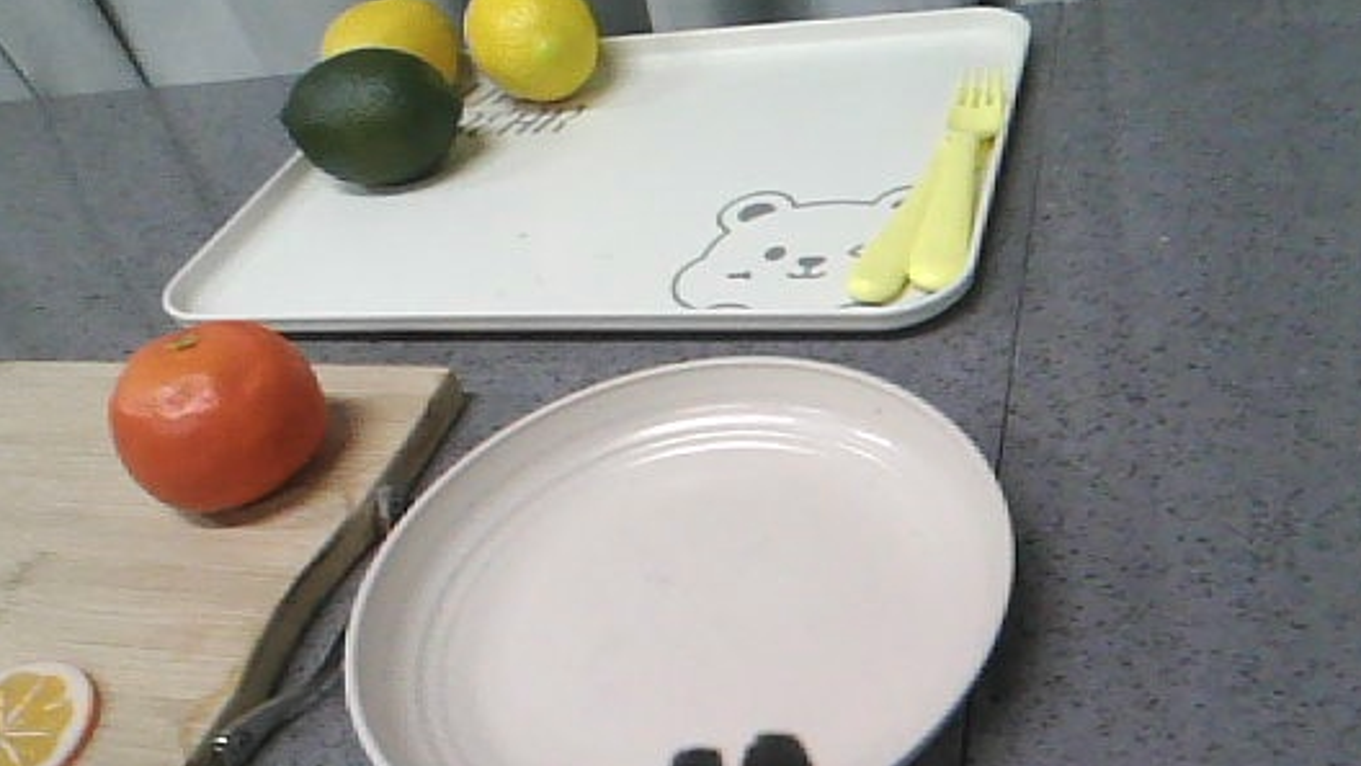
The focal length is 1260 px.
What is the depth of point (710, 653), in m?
0.37
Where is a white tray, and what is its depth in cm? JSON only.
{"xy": [619, 210], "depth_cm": 59.0}
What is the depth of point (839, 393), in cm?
42.1
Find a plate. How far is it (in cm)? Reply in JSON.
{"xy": [717, 553], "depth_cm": 40.3}
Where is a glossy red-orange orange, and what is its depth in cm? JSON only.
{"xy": [217, 416], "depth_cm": 43.5}
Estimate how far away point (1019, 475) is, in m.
0.40
